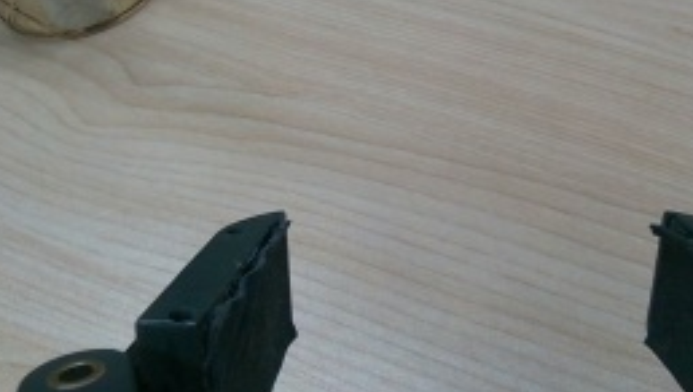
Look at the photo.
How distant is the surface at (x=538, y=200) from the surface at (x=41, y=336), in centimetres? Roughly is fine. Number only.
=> 15
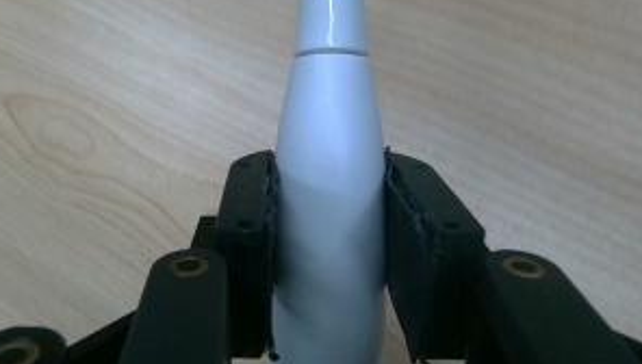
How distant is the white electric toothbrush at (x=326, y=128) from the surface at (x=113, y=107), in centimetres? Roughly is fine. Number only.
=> 12
